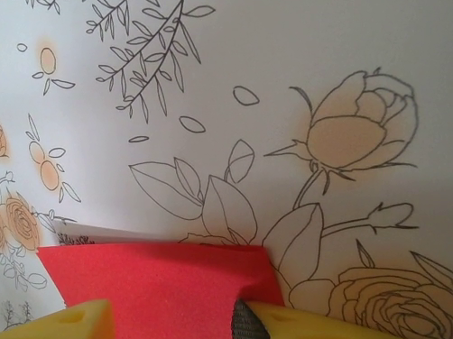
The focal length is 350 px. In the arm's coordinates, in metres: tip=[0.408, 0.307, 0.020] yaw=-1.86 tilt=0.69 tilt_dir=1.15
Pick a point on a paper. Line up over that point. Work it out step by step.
Paper: at (164, 292)
Going straight down, the gripper lands at: (199, 296)
Gap right in the picture ≈ -0.012 m
Gap up in the picture ≈ -0.005 m
Picture right, in the arm's axes = (cos(yaw), sin(yaw)) = (cos(-1.86), sin(-1.86)) = (-0.285, -0.958)
Picture up, in the arm's axes = (-sin(yaw), cos(yaw)) = (0.958, -0.285)
Move = gap right * picture right + gap up * picture up = -0.012 * (-0.285, -0.958) + (-0.005) * (0.958, -0.285) = (-0.001, 0.013) m
Target = tip + move = (0.408, 0.307) + (-0.001, 0.013) = (0.407, 0.320) m
Distance to move = sqrt((-0.001)^2 + 0.013^2) = 0.013 m
Lined up before moving (within 0.02 m)? 0.013 < 0.02, so yes
